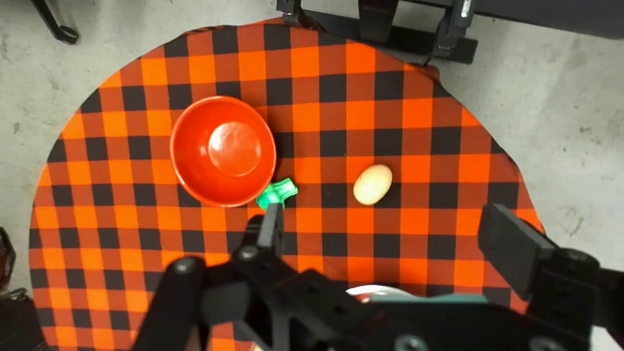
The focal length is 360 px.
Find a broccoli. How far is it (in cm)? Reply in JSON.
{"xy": [276, 191], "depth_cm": 54.2}
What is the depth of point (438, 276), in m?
0.54
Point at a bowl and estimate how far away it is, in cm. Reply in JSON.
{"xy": [223, 151], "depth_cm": 57.0}
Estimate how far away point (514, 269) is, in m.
0.14
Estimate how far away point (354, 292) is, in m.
0.48
